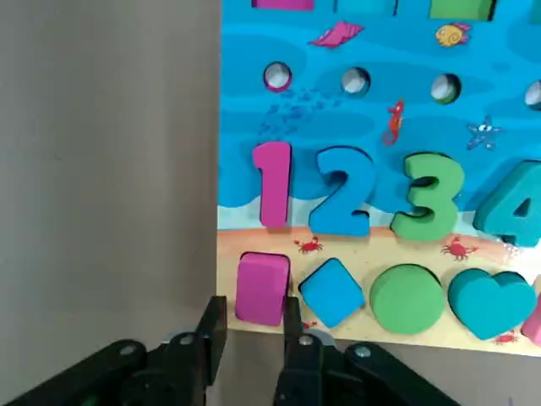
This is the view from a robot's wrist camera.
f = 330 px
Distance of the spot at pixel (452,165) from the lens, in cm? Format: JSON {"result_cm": 13.2}
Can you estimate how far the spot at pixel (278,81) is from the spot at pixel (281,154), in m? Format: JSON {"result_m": 0.030}
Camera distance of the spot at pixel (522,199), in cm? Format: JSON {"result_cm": 13.3}
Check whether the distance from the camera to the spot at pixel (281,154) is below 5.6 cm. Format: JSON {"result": false}
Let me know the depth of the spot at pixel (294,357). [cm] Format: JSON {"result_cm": 9.8}
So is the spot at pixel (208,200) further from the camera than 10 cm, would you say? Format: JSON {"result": true}
